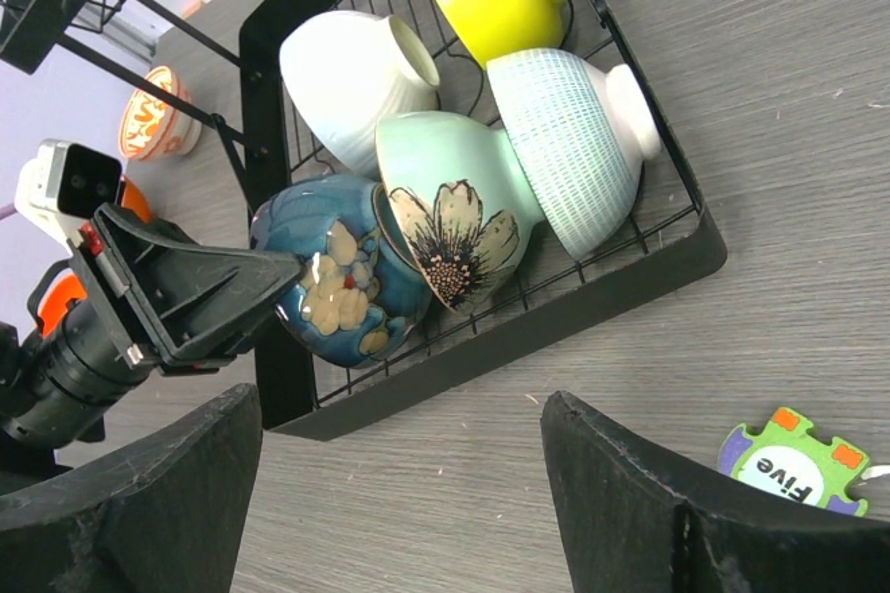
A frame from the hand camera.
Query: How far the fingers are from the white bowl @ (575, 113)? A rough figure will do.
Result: Around 168 millimetres
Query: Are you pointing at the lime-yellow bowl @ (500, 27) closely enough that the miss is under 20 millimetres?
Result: Nope
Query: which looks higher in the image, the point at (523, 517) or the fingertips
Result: The fingertips
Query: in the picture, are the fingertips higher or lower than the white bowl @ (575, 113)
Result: Lower
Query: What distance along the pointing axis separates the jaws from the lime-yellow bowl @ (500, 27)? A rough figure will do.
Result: Around 250 millimetres
